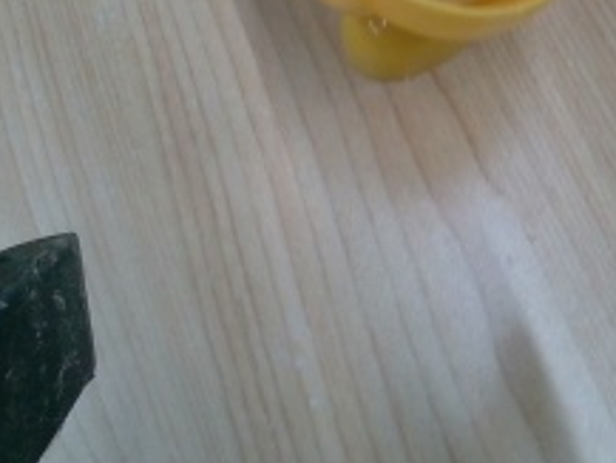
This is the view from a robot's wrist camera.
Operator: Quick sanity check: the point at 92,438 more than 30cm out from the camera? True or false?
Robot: False
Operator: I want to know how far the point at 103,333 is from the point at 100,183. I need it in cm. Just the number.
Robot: 4.1
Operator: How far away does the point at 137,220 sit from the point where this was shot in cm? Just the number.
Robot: 16.6
